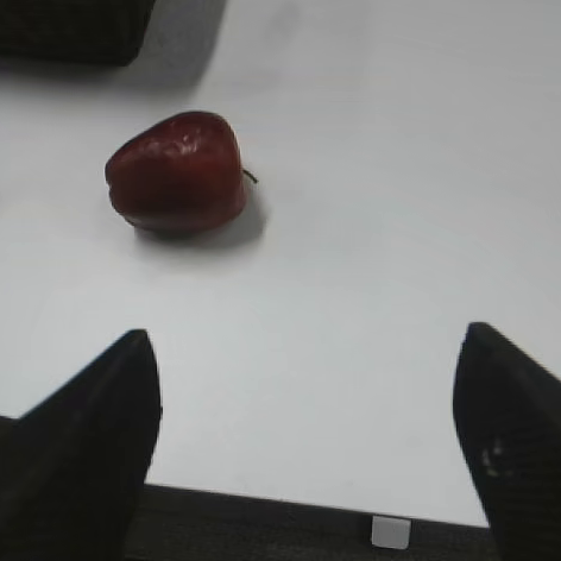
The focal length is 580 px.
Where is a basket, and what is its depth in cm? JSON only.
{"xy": [89, 26], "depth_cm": 37.7}
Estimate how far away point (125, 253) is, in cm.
35.7
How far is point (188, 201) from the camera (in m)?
0.32
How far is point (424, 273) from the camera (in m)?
0.36
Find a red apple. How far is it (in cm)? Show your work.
Location: (176, 177)
Opposite edges: (110, 192), (240, 160)
Apparent size = sqrt((240 - 110)^2 + (192 - 160)^2) = 134 px
Actual size: about 7.6 cm
Depth = focal length * actual size / apparent size = 580 * 7.6 / 134 = 32.9 cm
